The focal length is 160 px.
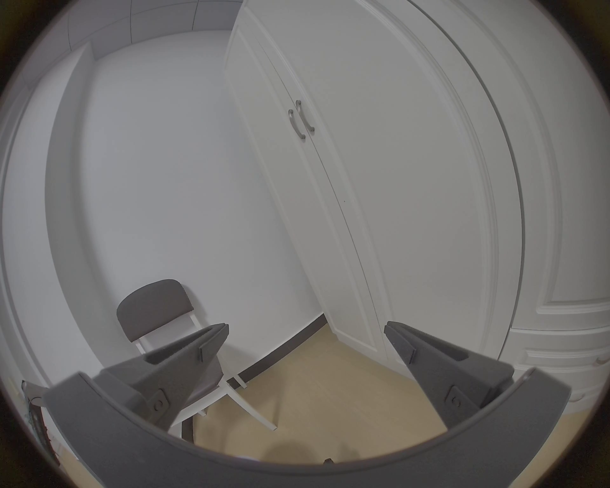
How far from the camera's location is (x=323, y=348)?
3.061 ft

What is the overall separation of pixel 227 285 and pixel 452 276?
936mm

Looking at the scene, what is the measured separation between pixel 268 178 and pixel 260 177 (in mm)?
282

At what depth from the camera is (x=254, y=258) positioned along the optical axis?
0.92 meters

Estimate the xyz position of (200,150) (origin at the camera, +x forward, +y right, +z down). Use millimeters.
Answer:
(761, -591, -534)

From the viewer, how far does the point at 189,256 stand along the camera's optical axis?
2.424ft

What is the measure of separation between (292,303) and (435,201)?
95.7cm

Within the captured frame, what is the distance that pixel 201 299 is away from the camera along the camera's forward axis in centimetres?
75.5

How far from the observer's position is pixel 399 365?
0.52 metres

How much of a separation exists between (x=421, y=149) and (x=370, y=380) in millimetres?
893

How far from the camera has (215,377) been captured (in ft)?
1.35

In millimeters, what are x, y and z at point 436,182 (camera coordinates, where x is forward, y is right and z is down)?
(234, 235, -110)

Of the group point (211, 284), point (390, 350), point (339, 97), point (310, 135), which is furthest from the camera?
point (211, 284)

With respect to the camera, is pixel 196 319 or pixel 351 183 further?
pixel 196 319

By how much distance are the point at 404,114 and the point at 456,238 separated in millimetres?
246

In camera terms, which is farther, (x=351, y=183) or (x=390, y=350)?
(x=390, y=350)

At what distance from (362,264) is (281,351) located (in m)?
0.87

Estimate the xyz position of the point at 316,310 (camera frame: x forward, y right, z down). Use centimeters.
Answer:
(111.2, 8.5, 46.5)

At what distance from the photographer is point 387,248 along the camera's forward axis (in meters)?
0.39

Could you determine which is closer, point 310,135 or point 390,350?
point 310,135

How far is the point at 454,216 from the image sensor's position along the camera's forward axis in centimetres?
22.9

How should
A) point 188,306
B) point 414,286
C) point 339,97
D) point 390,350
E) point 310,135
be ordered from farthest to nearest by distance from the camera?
1. point 188,306
2. point 390,350
3. point 310,135
4. point 414,286
5. point 339,97

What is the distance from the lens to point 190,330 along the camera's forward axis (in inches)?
27.66
